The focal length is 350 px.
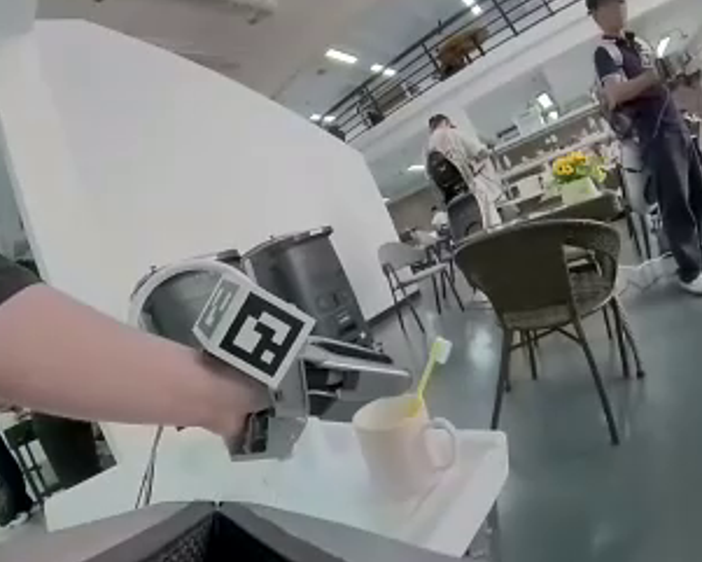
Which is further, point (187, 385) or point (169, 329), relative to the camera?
point (169, 329)

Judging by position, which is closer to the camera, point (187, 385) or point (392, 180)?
point (187, 385)

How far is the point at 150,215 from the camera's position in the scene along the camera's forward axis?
2.088 m

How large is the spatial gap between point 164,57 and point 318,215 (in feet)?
6.718

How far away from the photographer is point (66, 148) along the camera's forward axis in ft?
3.552

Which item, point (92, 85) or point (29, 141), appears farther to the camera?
point (92, 85)

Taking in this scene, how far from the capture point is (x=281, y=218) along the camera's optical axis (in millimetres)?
3027

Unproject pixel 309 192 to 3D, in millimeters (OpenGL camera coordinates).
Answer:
(-375, 857, -3439)

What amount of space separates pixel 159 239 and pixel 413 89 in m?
5.413

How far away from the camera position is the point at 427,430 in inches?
14.62

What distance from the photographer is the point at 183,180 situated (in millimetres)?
2374

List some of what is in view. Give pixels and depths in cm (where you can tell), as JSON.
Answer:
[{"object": "cup", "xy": [402, 444], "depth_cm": 35.8}, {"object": "toothbrush", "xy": [425, 374]}]

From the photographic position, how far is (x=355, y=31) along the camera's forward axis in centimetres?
602.6

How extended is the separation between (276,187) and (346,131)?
402.8 centimetres

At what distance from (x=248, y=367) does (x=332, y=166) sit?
12.665ft

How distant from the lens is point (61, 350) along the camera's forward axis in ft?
0.618

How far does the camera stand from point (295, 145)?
11.543ft

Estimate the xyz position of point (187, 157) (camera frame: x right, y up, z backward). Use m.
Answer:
(-1.181, 0.993, -2.472)
